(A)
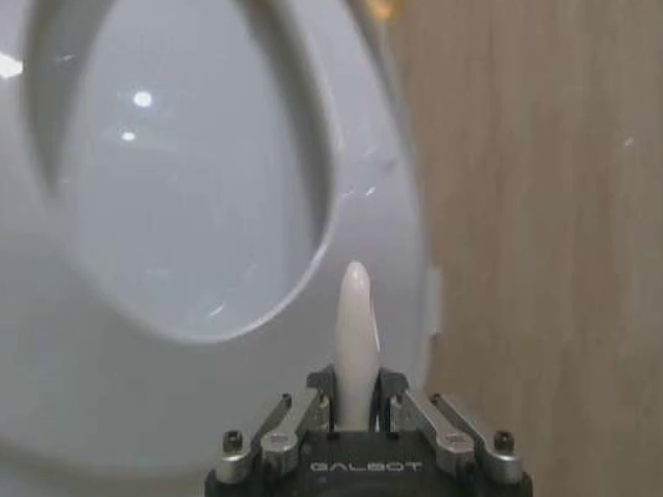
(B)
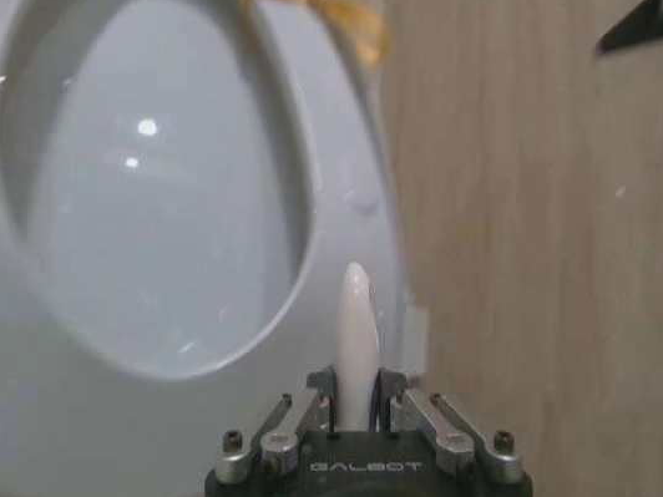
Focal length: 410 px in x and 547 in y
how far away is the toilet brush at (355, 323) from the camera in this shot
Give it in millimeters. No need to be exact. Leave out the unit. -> 186
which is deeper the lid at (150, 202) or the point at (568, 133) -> point at (568, 133)
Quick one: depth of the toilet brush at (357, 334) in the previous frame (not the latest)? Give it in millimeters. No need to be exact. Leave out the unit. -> 184
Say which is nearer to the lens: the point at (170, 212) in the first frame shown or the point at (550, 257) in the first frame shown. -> point at (170, 212) in the first frame shown
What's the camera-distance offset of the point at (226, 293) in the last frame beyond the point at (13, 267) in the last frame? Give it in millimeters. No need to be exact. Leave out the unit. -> 122
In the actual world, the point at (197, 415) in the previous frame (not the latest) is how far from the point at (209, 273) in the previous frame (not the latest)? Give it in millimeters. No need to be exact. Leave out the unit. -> 83
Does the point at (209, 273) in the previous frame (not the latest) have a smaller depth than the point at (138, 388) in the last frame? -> No.
